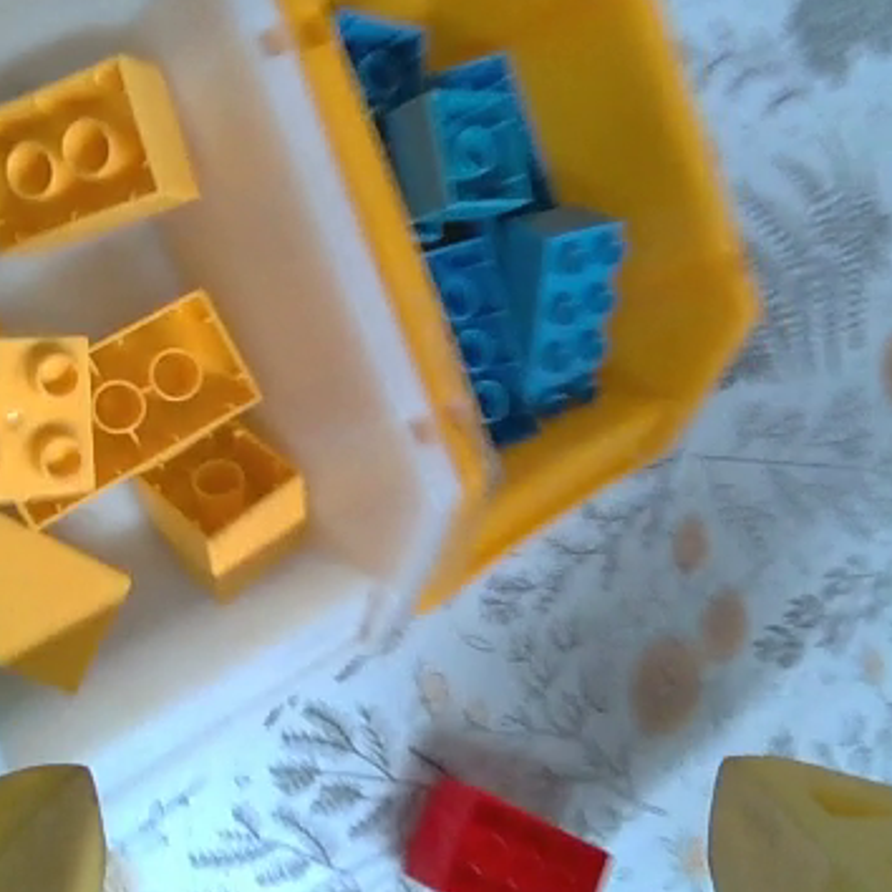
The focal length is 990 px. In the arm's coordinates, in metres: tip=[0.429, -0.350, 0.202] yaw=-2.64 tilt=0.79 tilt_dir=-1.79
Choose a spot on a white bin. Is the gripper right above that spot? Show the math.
White bin: pixel (293, 192)
Where the gripper would land: (19, 663)
Offset right in the image ~ 0.039 m
Offset up in the image ~ 0.100 m
Image right, in the arm's axes = (cos(yaw), sin(yaw)) = (cos(-2.64), sin(-2.64)) = (-0.877, -0.481)
Image up, in the arm's axes = (-sin(yaw), cos(yaw)) = (0.481, -0.877)
Move = offset right * image right + offset up * image up = 0.039 * (-0.877, -0.481) + 0.100 * (0.481, -0.877) = (0.014, -0.106) m
Target = tip + move = (0.429, -0.350) + (0.014, -0.106) = (0.443, -0.456) m
Distance to move = sqrt(0.014**2 + (-0.106)**2) = 0.107 m
Lined up (within 0.02 m)? 0.107 >= 0.02, so no
